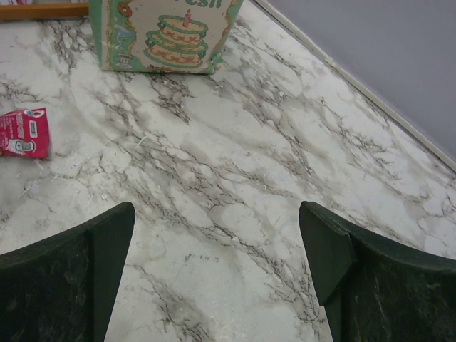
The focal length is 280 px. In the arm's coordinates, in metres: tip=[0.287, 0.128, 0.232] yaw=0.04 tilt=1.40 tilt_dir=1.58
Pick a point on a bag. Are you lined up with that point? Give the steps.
Bag: pixel (146, 35)
Spot straight below the gripper: (184, 275)
Offset right in the image: about -0.081 m
Offset up in the image: about 0.302 m
Image right, in the arm's axes = (cos(yaw), sin(yaw)) = (cos(0.04), sin(0.04)) = (0.999, 0.040)
Image up, in the arm's axes = (-sin(yaw), cos(yaw)) = (-0.040, 0.999)
Move = offset right * image right + offset up * image up = -0.081 * (0.999, 0.040) + 0.302 * (-0.040, 0.999) = (-0.093, 0.298) m
New position = tip + move = (0.287, 0.128) + (-0.093, 0.298) = (0.194, 0.426) m
Length of the move = sqrt((-0.093)^2 + 0.298^2) = 0.312 m
Lined up (within 0.02 m)? 0.312 >= 0.02, so no
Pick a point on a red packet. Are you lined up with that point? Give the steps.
Red packet: pixel (24, 128)
Spot straight below the gripper: (184, 275)
Offset right in the image: about -0.224 m
Offset up in the image: about 0.176 m
Image right, in the arm's axes = (cos(yaw), sin(yaw)) = (cos(0.04), sin(0.04)) = (0.999, 0.040)
Image up, in the arm's axes = (-sin(yaw), cos(yaw)) = (-0.040, 0.999)
Move = offset right * image right + offset up * image up = -0.224 * (0.999, 0.040) + 0.176 * (-0.040, 0.999) = (-0.231, 0.167) m
New position = tip + move = (0.287, 0.128) + (-0.231, 0.167) = (0.056, 0.295) m
Length of the move = sqrt((-0.231)^2 + 0.167^2) = 0.285 m
Lined up (within 0.02 m)? 0.285 >= 0.02, so no
